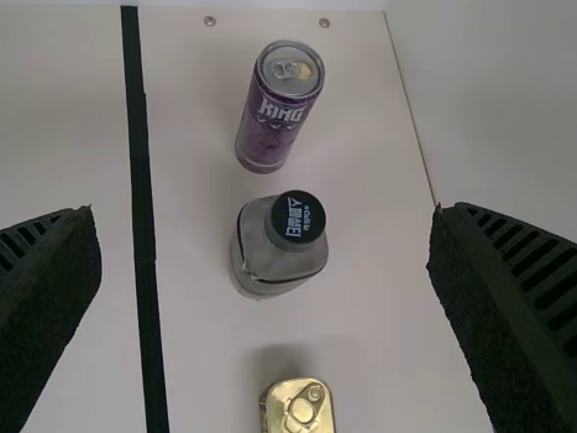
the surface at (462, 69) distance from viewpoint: 47.6cm.
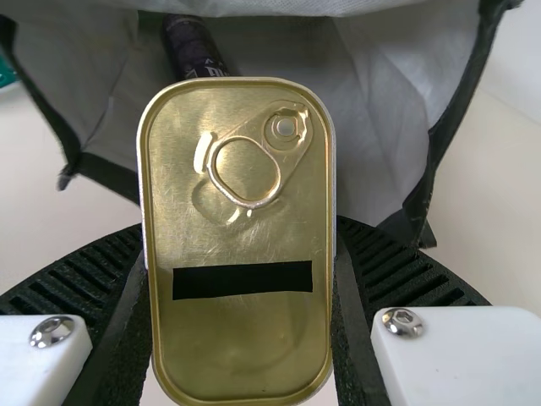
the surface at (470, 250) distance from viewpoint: 26.8cm.
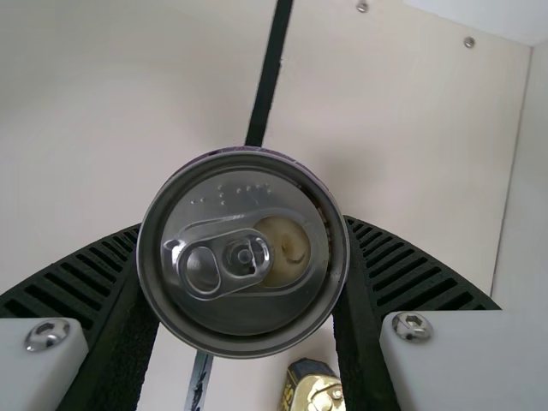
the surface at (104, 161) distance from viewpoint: 33.7cm.
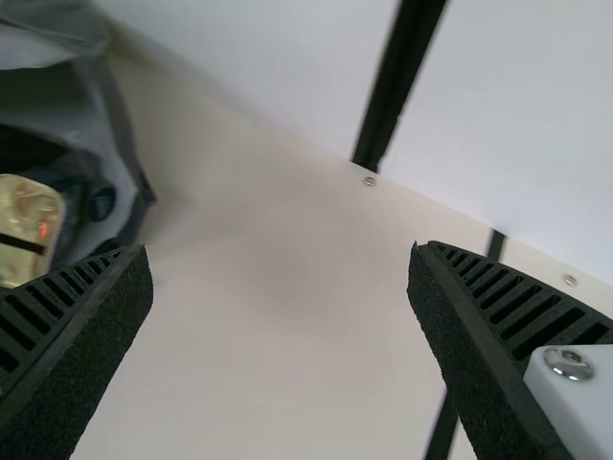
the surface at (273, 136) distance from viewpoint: 49.8cm.
